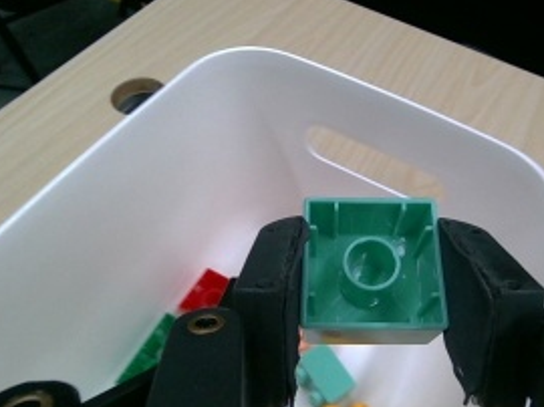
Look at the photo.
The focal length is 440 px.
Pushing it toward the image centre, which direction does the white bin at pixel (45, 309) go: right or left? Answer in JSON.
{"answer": "right"}
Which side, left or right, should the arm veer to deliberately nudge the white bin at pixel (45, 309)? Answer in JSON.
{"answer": "left"}
